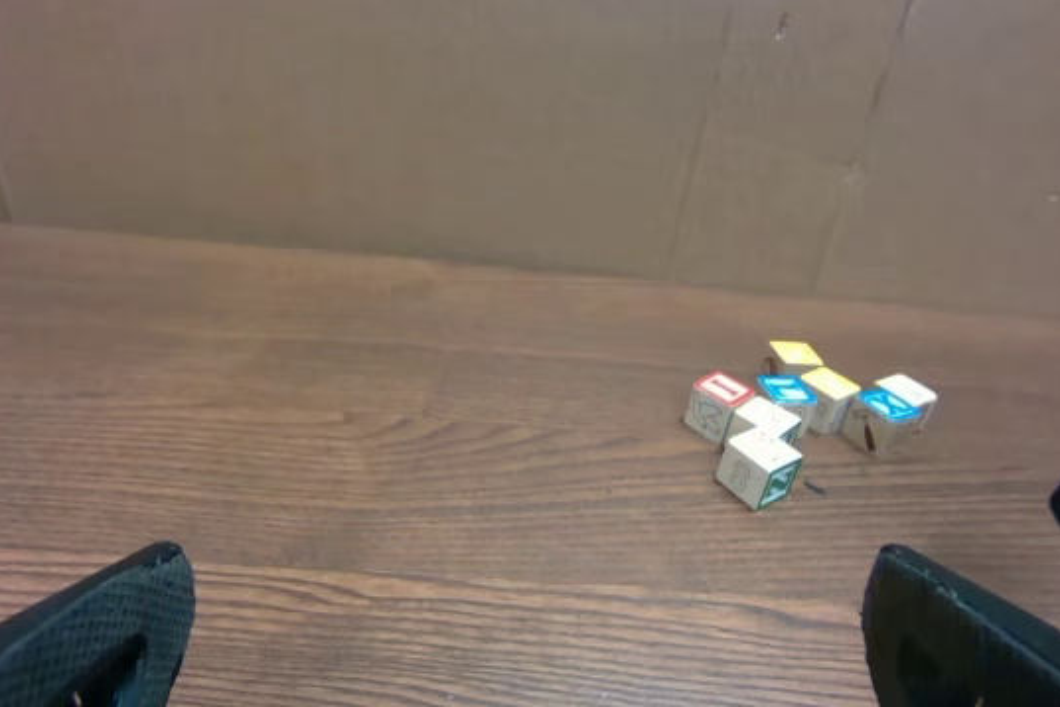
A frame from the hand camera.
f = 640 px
The pale whitish block at pixel (760, 461) is approximately 41 mm in width.
Of the pale cube at pixel (721, 393) and the pale whitish block at pixel (760, 461), nearest the camera position is the pale whitish block.
